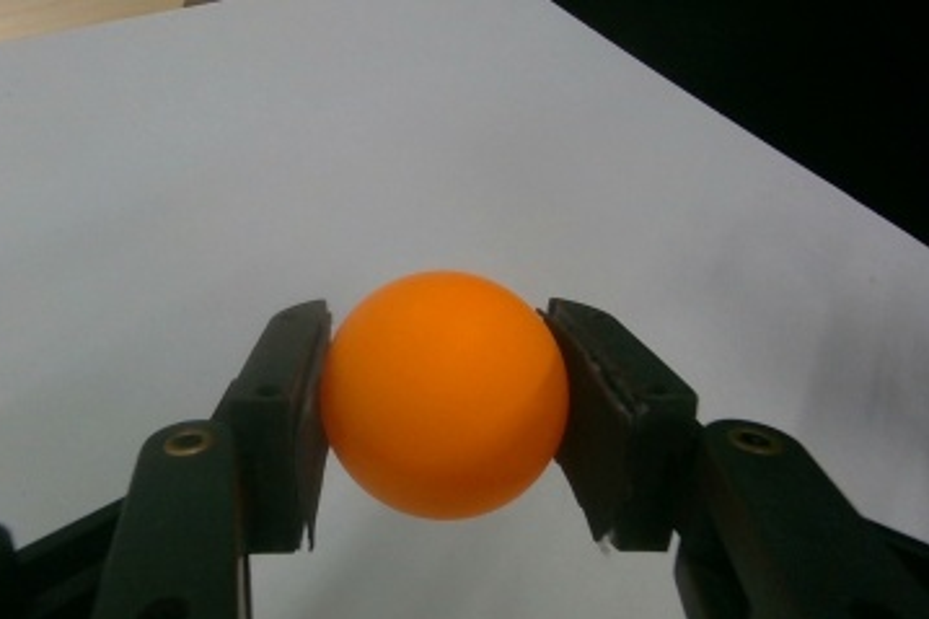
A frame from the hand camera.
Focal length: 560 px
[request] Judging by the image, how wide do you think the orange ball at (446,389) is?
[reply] 0.034 meters
